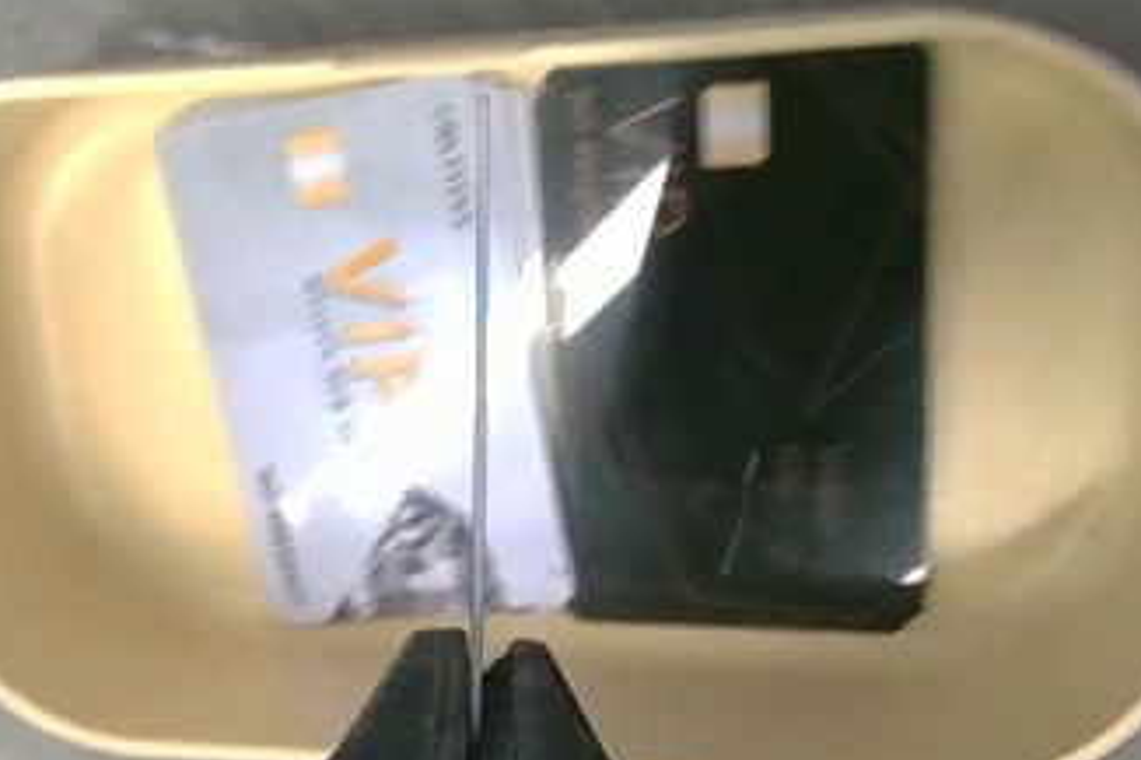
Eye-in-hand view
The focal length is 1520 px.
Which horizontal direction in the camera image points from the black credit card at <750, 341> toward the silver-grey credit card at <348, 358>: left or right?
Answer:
left
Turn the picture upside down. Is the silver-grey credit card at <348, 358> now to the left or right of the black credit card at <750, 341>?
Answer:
right
